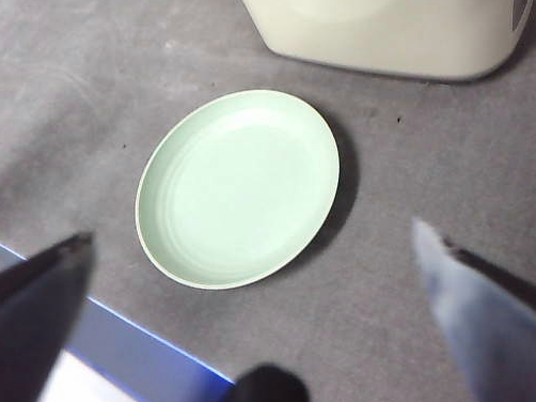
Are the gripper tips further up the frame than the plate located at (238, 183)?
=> no
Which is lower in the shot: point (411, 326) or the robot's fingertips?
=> point (411, 326)
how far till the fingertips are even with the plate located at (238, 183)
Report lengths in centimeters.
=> 29.2
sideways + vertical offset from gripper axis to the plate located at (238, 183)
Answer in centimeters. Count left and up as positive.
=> 2.0, -12.0
